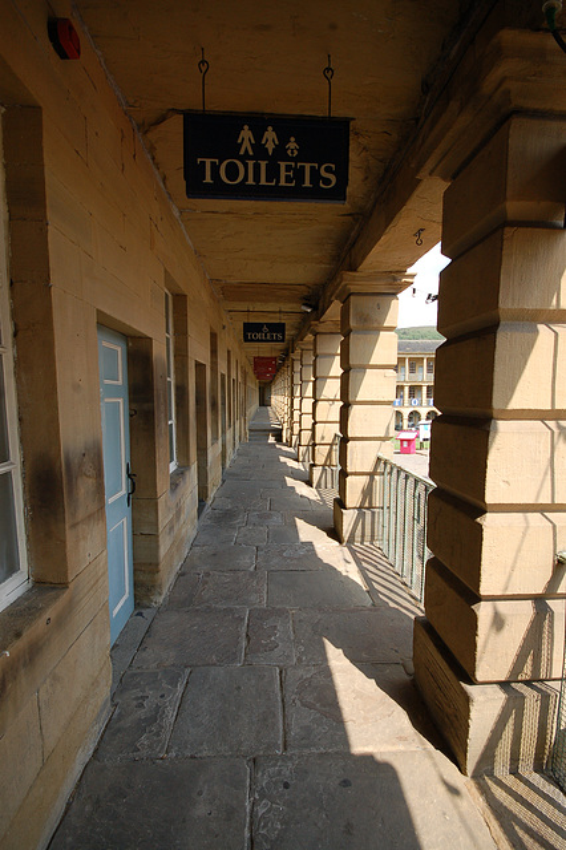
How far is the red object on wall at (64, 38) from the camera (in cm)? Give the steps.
Opposite edges: (59, 17), (69, 60)
Actual size ≈ 20.7 cm
Size in pixels = sqrt((69 - 59)^2 + (60 - 17)^2) = 44 px
Focal length ≈ 380 px
Depth = focal length * actual size / size in pixels = 380 * 20.7 / 44 = 178.8 cm
